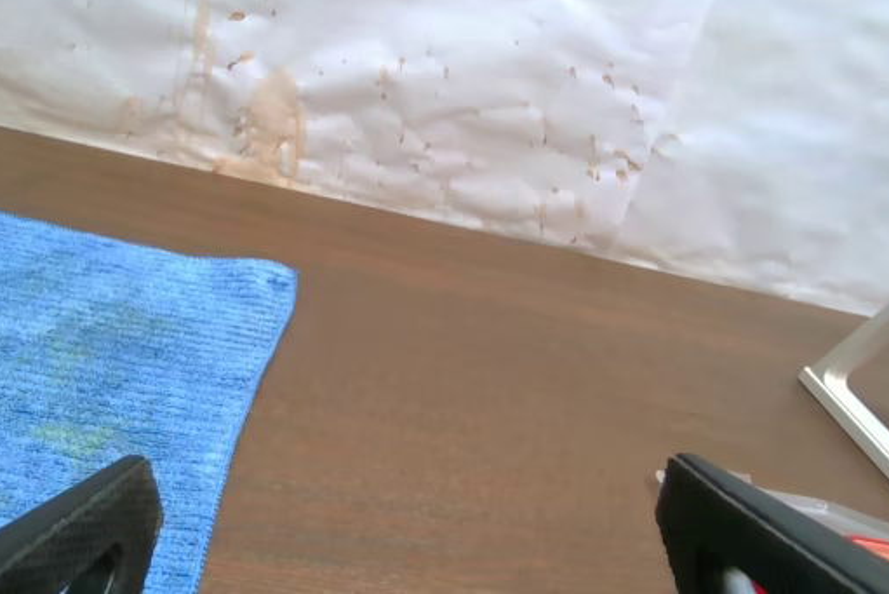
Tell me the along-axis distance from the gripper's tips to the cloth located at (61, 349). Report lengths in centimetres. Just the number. 19.1
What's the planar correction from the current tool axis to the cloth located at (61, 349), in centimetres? left by 20.7, down by 10.7
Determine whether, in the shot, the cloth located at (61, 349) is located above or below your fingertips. above
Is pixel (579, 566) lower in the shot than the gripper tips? yes
